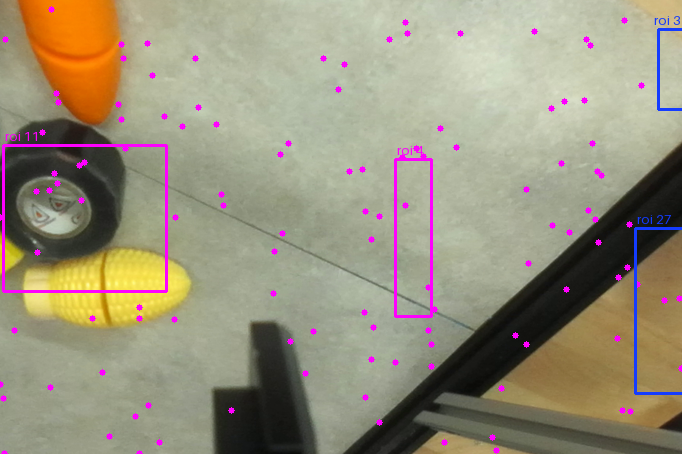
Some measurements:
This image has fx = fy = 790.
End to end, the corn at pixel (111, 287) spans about eight centimetres.
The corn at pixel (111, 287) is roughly four centimetres across.
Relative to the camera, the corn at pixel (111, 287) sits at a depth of thirty-seven centimetres.
